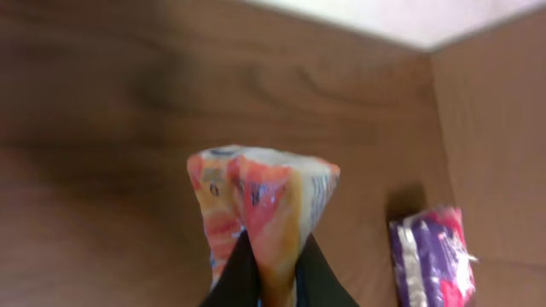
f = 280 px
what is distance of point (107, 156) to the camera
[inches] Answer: 6.8 inches
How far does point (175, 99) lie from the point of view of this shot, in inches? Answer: 8.0 inches
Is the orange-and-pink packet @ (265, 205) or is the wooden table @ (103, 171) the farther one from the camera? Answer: the wooden table
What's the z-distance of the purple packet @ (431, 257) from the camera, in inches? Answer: 12.9 inches
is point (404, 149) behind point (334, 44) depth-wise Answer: yes
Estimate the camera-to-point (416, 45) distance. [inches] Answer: 19.6 inches
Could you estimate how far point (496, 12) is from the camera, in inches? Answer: 17.6 inches
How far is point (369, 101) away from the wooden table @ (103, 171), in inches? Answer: 12.7 inches
